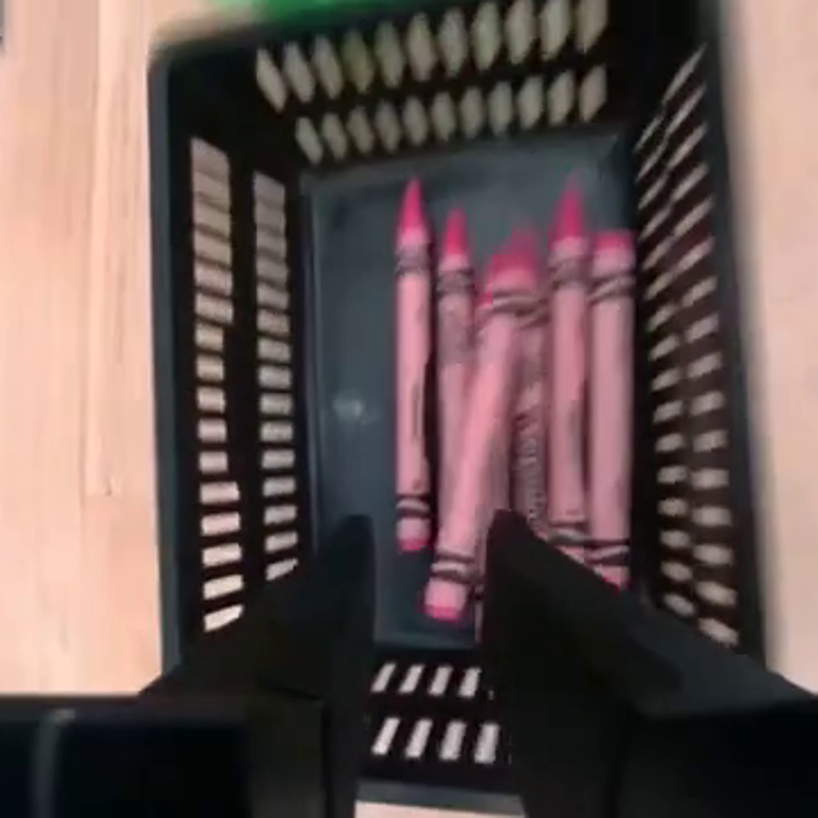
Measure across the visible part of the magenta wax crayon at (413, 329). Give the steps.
Actual span ≈ 9.3 cm
Endpoints: (413, 180), (413, 551)
Apparent span = 551 − 180 = 371 px
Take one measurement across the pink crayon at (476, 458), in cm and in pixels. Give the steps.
Actual span ≈ 9.1 cm
Endpoints: (447, 618), (515, 245)
Apparent span = √((515 − 447)² + (618 − 245)²) = 379 px
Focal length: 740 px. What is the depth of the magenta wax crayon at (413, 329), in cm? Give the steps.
Distance from the camera = focal length × actual span / apparent span = 740 × 9.3 / 371 = 18.5 cm
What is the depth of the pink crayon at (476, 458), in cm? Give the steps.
Distance from the camera = focal length × actual span / apparent span = 740 × 9.1 / 379 = 17.8 cm
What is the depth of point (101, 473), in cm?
22.0
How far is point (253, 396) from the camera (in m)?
0.18
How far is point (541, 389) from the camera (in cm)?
17.3
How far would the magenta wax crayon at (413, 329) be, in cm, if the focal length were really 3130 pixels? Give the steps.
Distance from the camera = focal length × actual span / apparent span = 3130 × 9.3 / 371 = 78.5 cm
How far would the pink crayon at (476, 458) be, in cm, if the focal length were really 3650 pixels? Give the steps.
Distance from the camera = focal length × actual span / apparent span = 3650 × 9.1 / 379 = 87.6 cm
